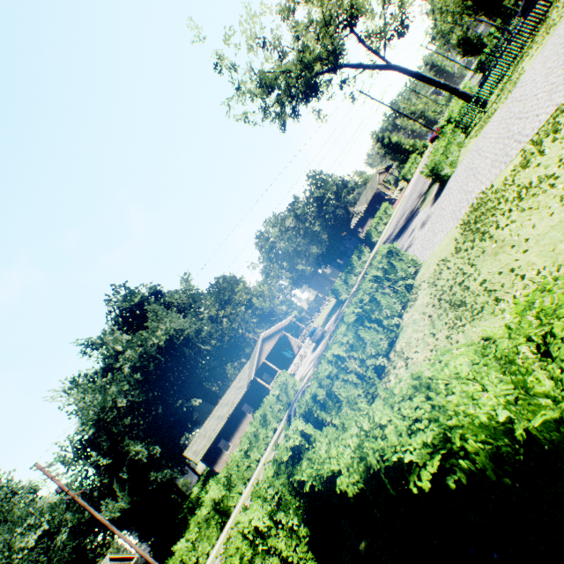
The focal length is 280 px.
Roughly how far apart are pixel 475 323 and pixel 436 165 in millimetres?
16670

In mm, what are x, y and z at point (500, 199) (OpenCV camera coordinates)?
(5970, -2246, 7688)

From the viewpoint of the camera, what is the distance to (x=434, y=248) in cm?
1260

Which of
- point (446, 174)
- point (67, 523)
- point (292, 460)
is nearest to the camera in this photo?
point (292, 460)

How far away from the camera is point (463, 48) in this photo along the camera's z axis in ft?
122

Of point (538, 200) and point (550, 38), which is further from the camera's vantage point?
point (550, 38)

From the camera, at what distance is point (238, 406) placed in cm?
3784

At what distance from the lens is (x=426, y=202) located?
2188 cm

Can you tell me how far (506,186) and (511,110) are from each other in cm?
832

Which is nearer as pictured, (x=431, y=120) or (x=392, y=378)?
(x=392, y=378)

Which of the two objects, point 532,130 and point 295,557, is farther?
point 532,130

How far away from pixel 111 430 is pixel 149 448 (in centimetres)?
626

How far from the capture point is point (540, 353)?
235 cm

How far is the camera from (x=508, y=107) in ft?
46.1

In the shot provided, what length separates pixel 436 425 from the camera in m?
2.36

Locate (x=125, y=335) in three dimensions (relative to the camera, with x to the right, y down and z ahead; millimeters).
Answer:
(-31496, 10735, 56781)

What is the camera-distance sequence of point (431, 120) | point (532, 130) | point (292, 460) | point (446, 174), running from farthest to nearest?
point (431, 120), point (446, 174), point (532, 130), point (292, 460)

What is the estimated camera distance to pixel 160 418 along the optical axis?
49.6 meters

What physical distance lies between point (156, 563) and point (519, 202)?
77.9 ft

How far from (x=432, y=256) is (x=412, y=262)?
45.9 inches

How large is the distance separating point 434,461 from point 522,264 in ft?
17.6

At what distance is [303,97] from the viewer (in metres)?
27.9

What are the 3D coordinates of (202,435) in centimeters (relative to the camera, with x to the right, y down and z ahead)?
(-1057, 2038, 3738)
